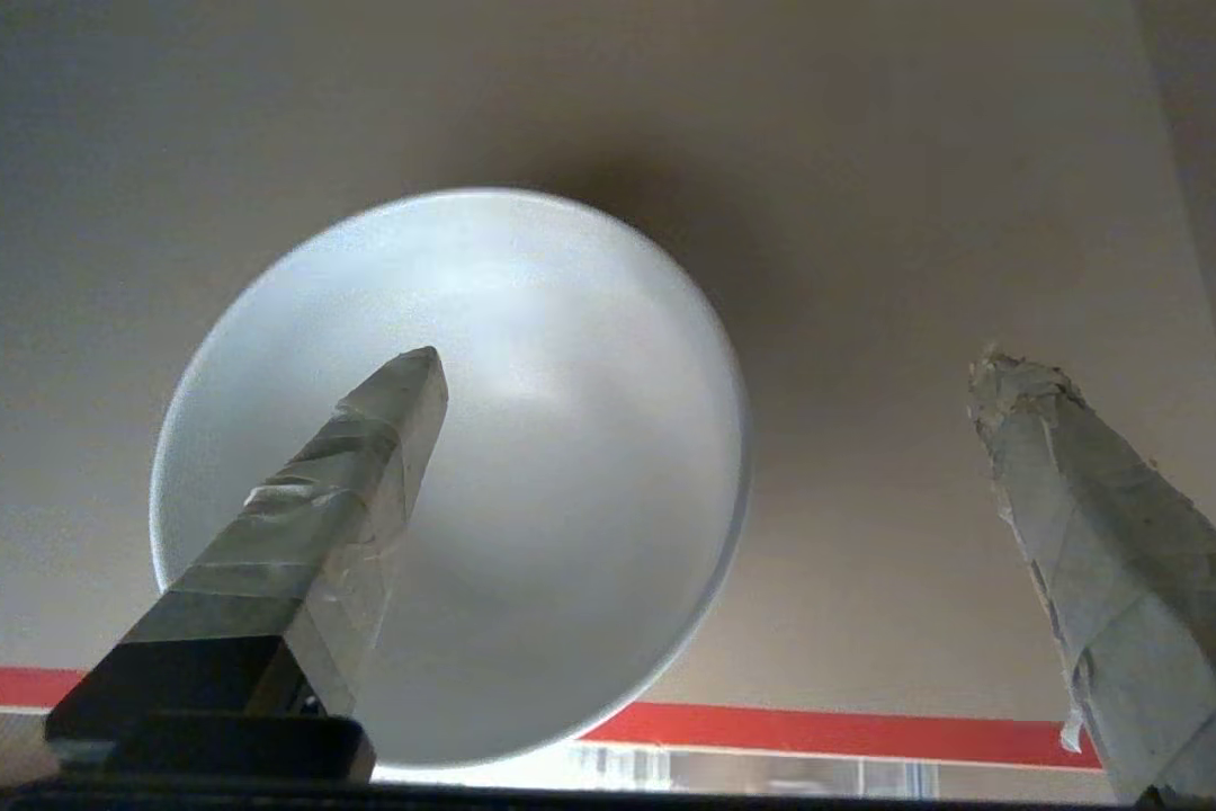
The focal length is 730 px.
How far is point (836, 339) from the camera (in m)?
0.21
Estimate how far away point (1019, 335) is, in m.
0.21
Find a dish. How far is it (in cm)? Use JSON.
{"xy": [518, 449], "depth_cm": 18.9}
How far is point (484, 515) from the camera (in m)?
0.18
